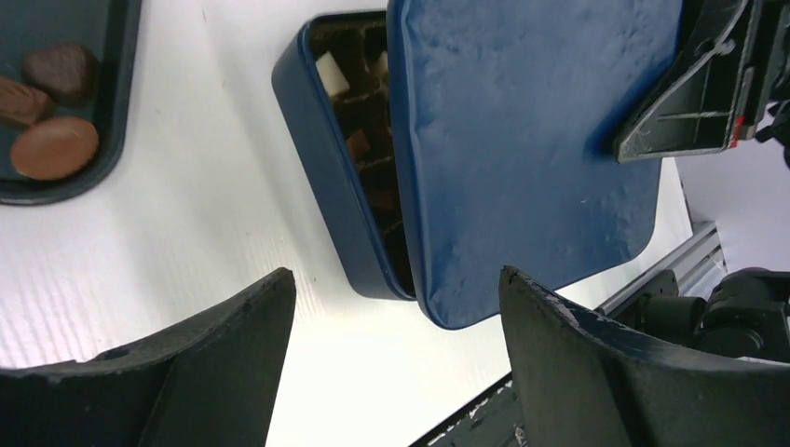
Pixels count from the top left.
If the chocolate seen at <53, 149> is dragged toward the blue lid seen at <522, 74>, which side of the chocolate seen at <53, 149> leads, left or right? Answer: right
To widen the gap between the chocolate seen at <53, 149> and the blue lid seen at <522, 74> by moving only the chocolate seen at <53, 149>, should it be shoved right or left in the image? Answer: left
